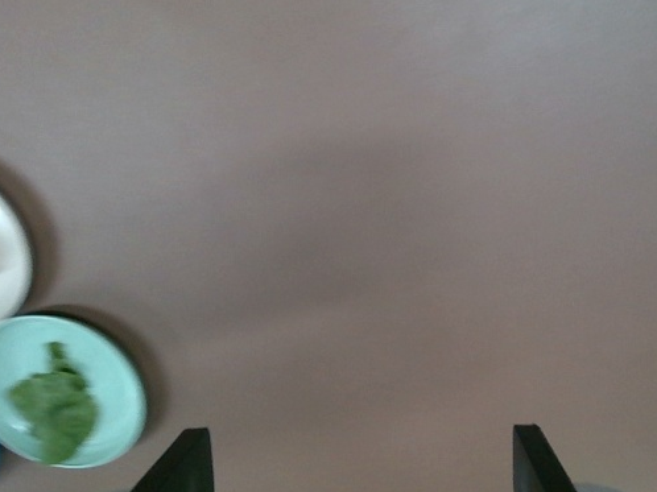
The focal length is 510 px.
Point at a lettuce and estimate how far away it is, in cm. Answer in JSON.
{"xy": [56, 406], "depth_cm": 58.8}
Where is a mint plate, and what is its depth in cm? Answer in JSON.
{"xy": [111, 375], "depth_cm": 58.1}
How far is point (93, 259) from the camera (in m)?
0.546
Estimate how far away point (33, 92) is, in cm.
49.3
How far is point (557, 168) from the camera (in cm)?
49.3
